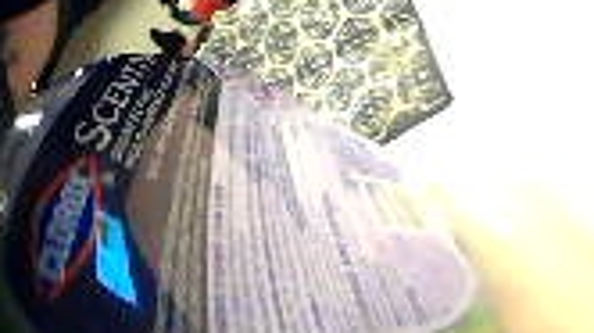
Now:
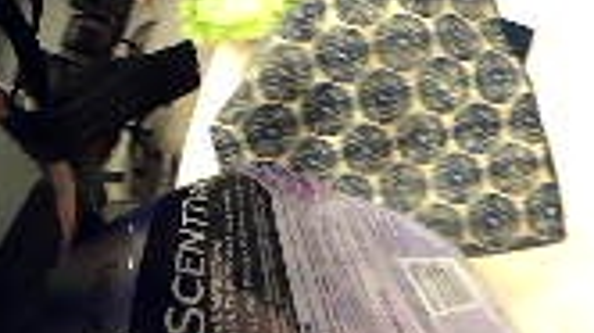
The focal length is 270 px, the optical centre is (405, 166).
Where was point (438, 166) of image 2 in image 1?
[328, 85]
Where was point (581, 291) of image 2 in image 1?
[492, 164]
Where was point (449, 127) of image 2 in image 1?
[331, 48]
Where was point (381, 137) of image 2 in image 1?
[283, 75]
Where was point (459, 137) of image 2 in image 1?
[342, 54]
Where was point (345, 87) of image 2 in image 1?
[256, 46]
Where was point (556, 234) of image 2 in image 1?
[436, 98]
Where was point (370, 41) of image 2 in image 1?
[268, 8]
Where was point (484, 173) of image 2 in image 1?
[365, 75]
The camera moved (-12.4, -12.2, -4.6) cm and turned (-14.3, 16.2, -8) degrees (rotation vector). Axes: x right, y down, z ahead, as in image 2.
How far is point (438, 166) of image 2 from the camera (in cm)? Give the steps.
Same point in image 1: (328, 85)
Lens distortion: small
Corrected for the turn = (328, 85) rotated by (14.3, -16.2, 8) degrees = (239, -35)
Disparity in y = -35 − 166 = -201 px
Pixels from centre = -35 − 166 = -201 px
Depth = (focal length × move down − pixels from centre × move ahead) ÷ disparity = (270 × (-12.2) − (-201) × (-4.6)) ÷ (-201) = (-3294 − 924.6) ÷ (-201) = -4218.6 ÷ (-201) = 21.0 cm
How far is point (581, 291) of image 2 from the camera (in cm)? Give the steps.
Same point in image 1: (492, 164)
Lens distortion: too large to triangulate
Estimated depth ≈ 16.8 cm
